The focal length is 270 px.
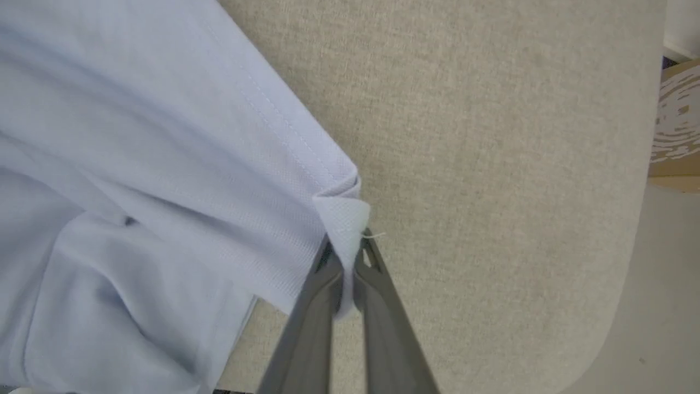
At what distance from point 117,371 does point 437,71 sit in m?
0.234

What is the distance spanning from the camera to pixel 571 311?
0.604 feet

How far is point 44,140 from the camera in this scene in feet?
0.374

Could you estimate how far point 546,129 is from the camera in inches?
6.55

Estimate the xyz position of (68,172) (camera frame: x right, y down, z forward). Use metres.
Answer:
(-0.132, -0.011, 0.122)

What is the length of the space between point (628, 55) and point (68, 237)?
361 millimetres

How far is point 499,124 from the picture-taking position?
0.523ft

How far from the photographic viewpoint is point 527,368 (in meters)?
0.186

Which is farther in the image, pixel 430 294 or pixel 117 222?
pixel 430 294

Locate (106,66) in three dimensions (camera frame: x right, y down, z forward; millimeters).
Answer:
(-112, -60, 121)

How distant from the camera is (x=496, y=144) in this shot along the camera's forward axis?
160 mm

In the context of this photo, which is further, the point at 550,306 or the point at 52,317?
the point at 550,306

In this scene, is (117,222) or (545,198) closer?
(117,222)

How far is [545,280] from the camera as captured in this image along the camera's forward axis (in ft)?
0.579

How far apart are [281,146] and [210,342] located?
11.8cm

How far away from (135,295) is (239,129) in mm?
101

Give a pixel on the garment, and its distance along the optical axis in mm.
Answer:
(164,164), 126 mm

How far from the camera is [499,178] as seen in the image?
6.37 inches
